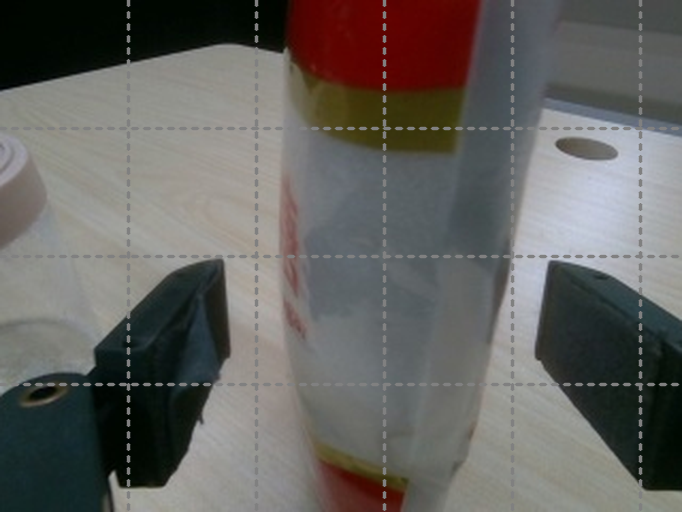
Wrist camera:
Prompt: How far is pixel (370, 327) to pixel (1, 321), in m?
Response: 0.133

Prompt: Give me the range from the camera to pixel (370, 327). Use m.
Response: 0.073

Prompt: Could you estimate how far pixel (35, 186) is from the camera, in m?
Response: 0.149

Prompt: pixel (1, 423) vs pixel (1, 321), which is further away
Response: pixel (1, 321)

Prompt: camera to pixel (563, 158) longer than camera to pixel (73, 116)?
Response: no

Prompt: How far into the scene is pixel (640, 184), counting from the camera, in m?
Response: 0.325

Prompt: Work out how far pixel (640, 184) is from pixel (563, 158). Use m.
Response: 0.056

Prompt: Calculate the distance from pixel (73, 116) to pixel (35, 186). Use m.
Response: 0.365

